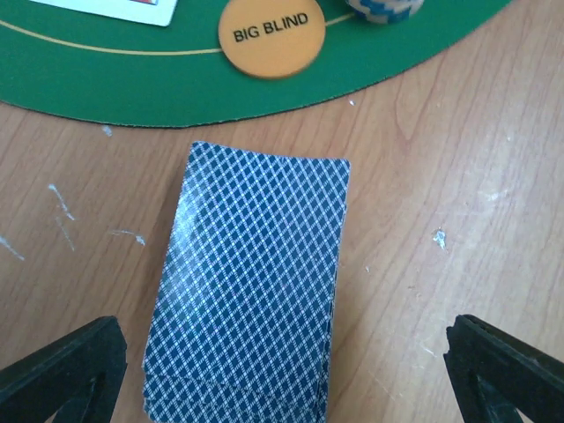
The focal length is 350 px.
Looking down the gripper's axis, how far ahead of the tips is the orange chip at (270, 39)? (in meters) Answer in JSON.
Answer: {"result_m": 0.102}
